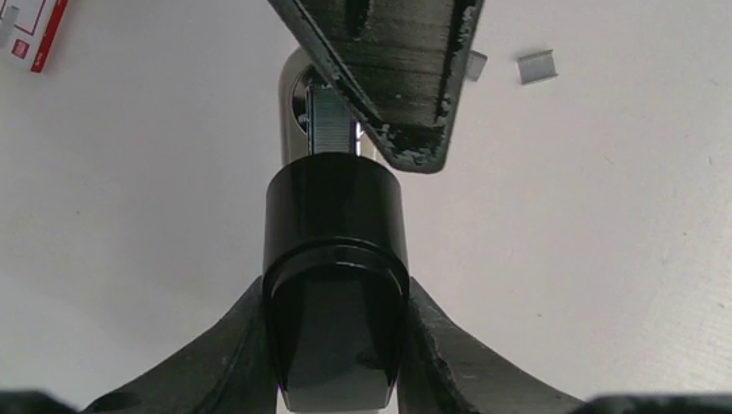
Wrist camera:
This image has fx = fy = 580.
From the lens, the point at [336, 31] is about 0.117 m away.
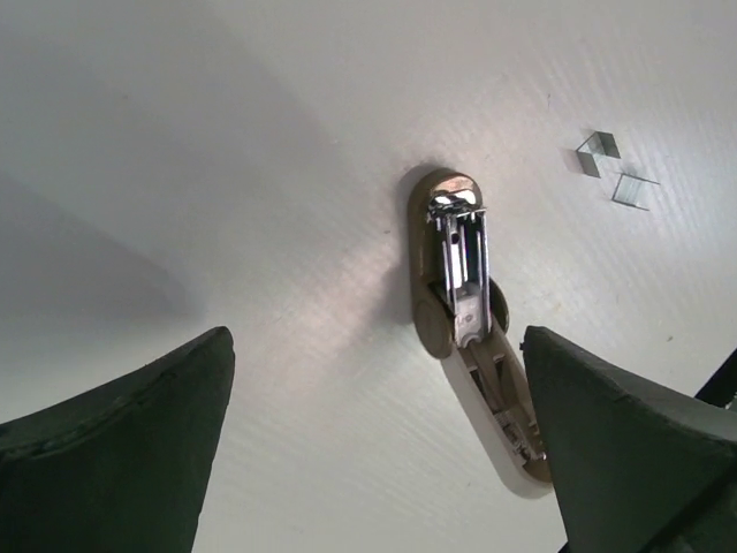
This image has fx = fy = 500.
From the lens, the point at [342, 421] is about 0.200 m away.
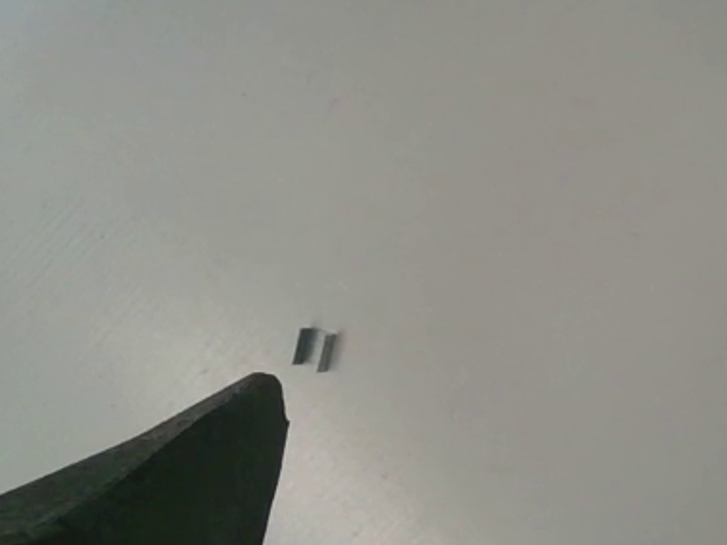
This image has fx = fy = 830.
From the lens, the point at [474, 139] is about 0.344 m away.
